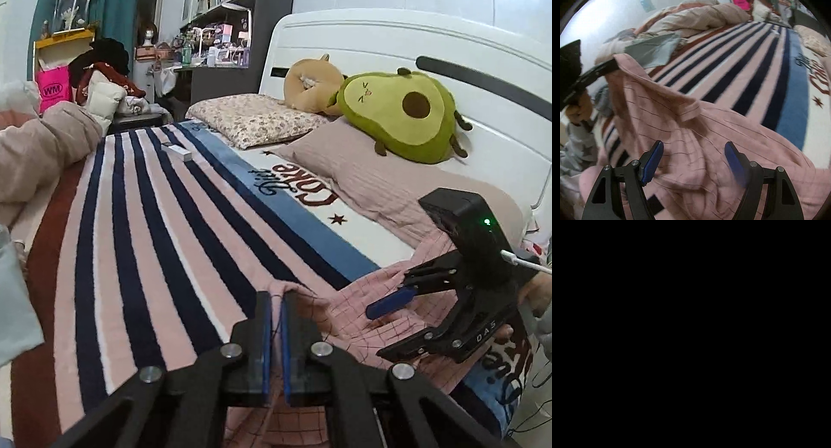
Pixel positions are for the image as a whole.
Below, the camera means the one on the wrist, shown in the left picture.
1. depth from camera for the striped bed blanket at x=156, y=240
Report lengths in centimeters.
39.6 cm
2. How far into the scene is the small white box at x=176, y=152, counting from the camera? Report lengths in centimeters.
72.4 cm
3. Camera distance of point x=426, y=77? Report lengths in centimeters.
58.6 cm
